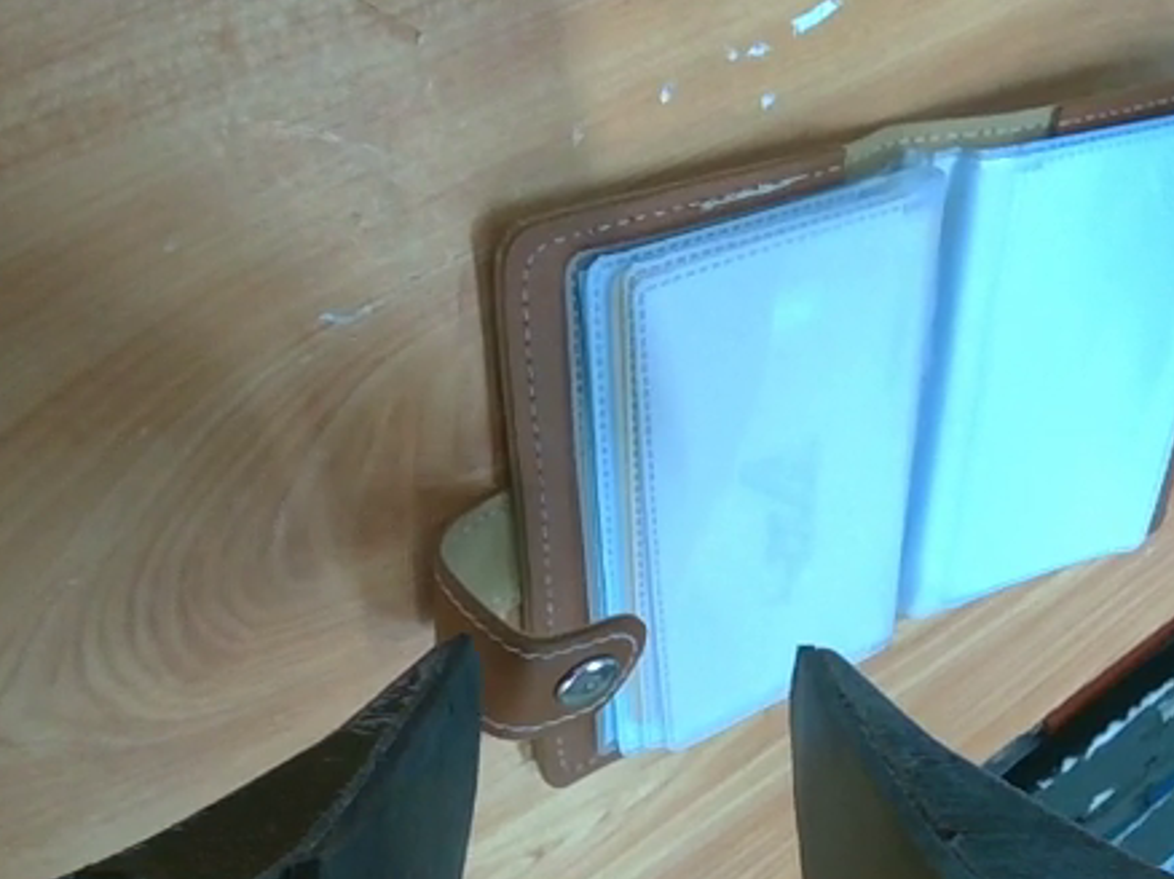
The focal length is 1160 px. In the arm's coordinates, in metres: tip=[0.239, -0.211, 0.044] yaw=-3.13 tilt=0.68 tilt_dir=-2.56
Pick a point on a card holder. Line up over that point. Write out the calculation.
Card holder: pixel (612, 269)
Spot straight below the gripper: (507, 551)
Error right in the image: about 0.015 m
Error up in the image: about 0.043 m
Image right, in the arm's axes = (cos(yaw), sin(yaw)) = (cos(-3.13), sin(-3.13)) = (-1.000, -0.012)
Image up, in the arm's axes = (-sin(yaw), cos(yaw)) = (0.012, -1.000)
Move = error right * image right + error up * image up = 0.015 * (-1.000, -0.012) + 0.043 * (0.012, -1.000) = (-0.014, -0.043) m
Goal = tip + move = (0.239, -0.211) + (-0.014, -0.043) = (0.225, -0.254) m
Length of the move = sqrt((-0.014)^2 + (-0.043)^2) = 0.045 m
Lined up before the move (within 0.02 m)? 0.045 >= 0.02, so no
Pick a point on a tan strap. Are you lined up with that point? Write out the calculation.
Tan strap: pixel (588, 655)
Spot straight below the gripper: (507, 551)
Error right in the image: about 0.008 m
Error up in the image: about -0.016 m
Image right, in the arm's axes = (cos(yaw), sin(yaw)) = (cos(-3.13), sin(-3.13)) = (-1.000, -0.012)
Image up, in the arm's axes = (-sin(yaw), cos(yaw)) = (0.012, -1.000)
Move = error right * image right + error up * image up = 0.008 * (-1.000, -0.012) + (-0.016) * (0.012, -1.000) = (-0.008, 0.016) m
Goal = tip + move = (0.239, -0.211) + (-0.008, 0.016) = (0.231, -0.195) m
Length of the move = sqrt((-0.008)^2 + 0.016^2) = 0.018 m
Lined up (within 0.02 m)? 0.018 < 0.02, so yes
